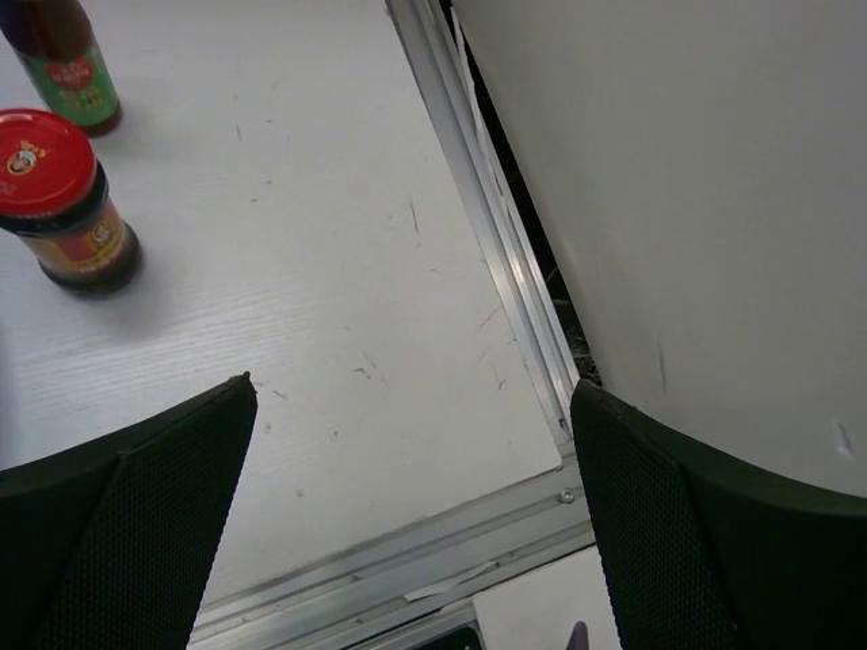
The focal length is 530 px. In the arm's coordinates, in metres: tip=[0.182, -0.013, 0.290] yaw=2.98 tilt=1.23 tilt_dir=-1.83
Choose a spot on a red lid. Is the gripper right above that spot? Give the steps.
Red lid: pixel (46, 155)
Where the gripper would land: (328, 470)
Gap right in the picture: about -0.175 m
Gap up in the picture: about 0.153 m
Picture right, in the arm's axes = (cos(yaw), sin(yaw)) = (cos(2.98), sin(2.98)) = (-0.987, 0.161)
Picture up, in the arm's axes = (-sin(yaw), cos(yaw)) = (-0.161, -0.987)
Move = gap right * picture right + gap up * picture up = -0.175 * (-0.987, 0.161) + 0.153 * (-0.161, -0.987) = (0.148, -0.179) m
Goal = tip + move = (0.182, -0.013) + (0.148, -0.179) = (0.330, -0.192) m
Distance to move = sqrt(0.148^2 + (-0.179)^2) = 0.232 m
Lined up (within 0.02 m)? 0.232 >= 0.02, so no
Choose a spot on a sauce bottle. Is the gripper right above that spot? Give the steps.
Sauce bottle: pixel (49, 33)
Where the gripper would land: (328, 470)
Gap right in the picture: about -0.208 m
Gap up in the picture: about 0.264 m
Picture right, in the arm's axes = (cos(yaw), sin(yaw)) = (cos(2.98), sin(2.98)) = (-0.987, 0.161)
Picture up, in the arm's axes = (-sin(yaw), cos(yaw)) = (-0.161, -0.987)
Move = gap right * picture right + gap up * picture up = -0.208 * (-0.987, 0.161) + 0.264 * (-0.161, -0.987) = (0.163, -0.294) m
Goal = tip + move = (0.182, -0.013) + (0.163, -0.294) = (0.345, -0.307) m
Distance to move = sqrt(0.163^2 + (-0.294)^2) = 0.336 m
Lined up (within 0.02 m)? 0.336 >= 0.02, so no
